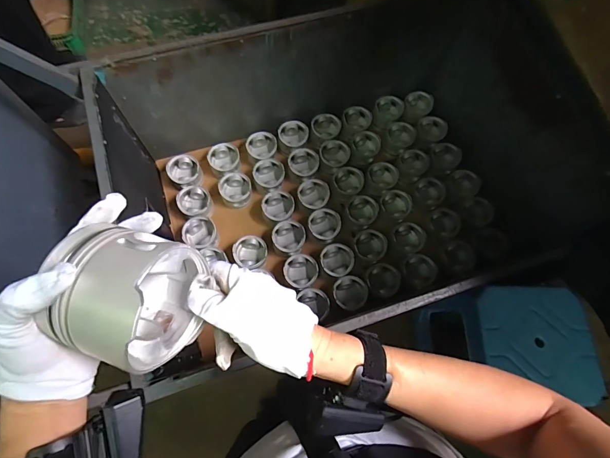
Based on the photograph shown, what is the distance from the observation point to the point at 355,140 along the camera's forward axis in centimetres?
120.3

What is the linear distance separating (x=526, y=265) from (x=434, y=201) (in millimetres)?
335

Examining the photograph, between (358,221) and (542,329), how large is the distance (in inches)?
21.53

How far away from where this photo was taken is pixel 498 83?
97.4 cm

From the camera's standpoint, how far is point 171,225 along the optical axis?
1.130 m

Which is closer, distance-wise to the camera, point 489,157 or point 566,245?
point 566,245

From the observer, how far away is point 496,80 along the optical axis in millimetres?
975

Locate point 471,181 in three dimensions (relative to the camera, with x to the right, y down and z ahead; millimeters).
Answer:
(548, -158, 1160)

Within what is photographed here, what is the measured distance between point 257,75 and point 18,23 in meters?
0.991

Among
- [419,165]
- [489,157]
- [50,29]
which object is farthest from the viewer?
[50,29]

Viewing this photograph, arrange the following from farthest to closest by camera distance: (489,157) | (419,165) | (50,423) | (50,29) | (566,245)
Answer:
(50,29) → (419,165) → (489,157) → (566,245) → (50,423)

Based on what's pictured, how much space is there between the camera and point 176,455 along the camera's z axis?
1.063 m

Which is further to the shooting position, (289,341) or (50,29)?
(50,29)

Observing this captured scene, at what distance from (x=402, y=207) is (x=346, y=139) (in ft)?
1.005

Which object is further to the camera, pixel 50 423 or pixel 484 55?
pixel 484 55

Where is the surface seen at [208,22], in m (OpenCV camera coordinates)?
(-0.469, -1.000, 1.629)

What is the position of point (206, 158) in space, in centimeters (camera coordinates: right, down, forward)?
(-33.4, -24.0, 115.6)

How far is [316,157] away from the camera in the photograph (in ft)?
3.771

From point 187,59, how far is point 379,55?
57.9cm

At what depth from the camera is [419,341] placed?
1147 millimetres

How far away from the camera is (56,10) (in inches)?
61.96

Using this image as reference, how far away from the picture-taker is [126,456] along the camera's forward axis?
0.298 meters

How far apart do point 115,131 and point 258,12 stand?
1314mm
